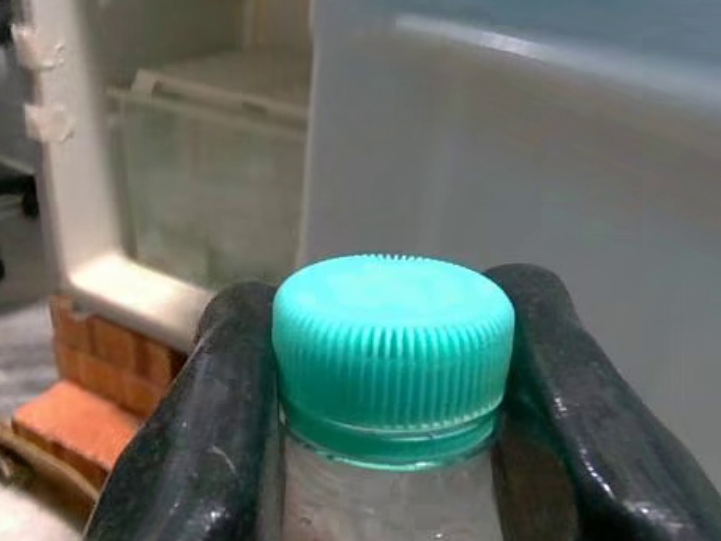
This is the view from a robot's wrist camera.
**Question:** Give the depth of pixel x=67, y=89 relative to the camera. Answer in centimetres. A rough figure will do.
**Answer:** 70 centimetres

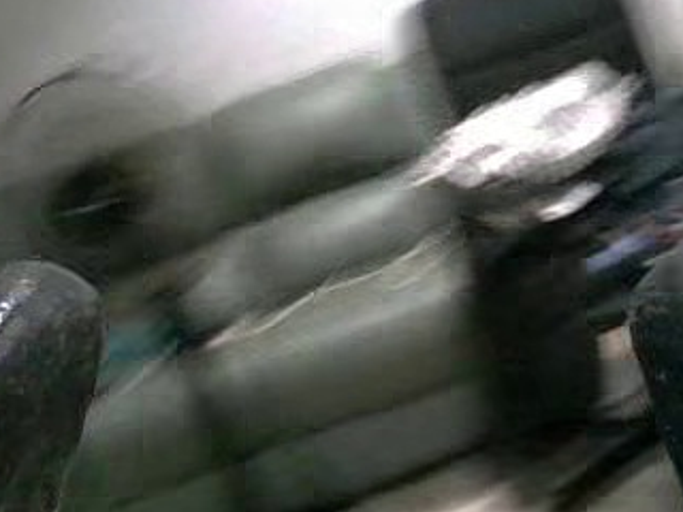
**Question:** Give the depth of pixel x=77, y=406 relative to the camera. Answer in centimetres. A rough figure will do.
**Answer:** 9 centimetres

